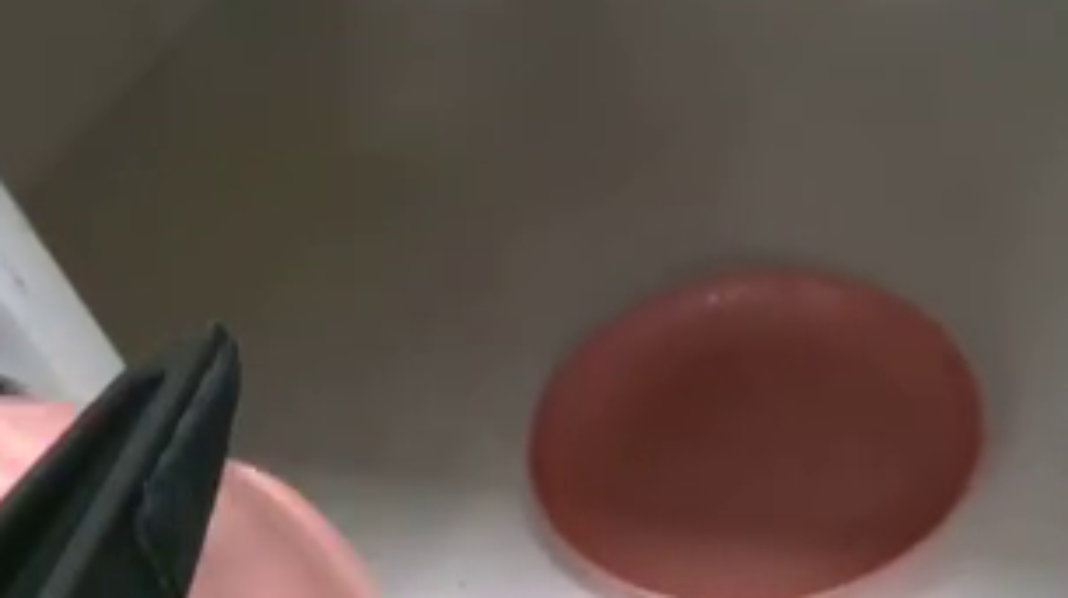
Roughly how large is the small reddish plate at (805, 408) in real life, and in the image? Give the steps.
Physical size: about 15.0 cm
Edge pixels: (572, 546), (943, 328)
Apparent size = sqrt((943 - 572)^2 + (546 - 328)^2) = 430 px
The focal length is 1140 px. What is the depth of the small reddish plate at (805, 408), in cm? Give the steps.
Distance = focal length * physical size / apparent size = 1140 * 15.0 / 430 = 39.8 cm
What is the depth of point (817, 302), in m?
0.416
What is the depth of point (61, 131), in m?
0.650
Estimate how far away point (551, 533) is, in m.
0.397
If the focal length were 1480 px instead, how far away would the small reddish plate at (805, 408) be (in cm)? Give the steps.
Distance = focal length * physical size / apparent size = 1480 * 15.0 / 430 = 51.6 cm
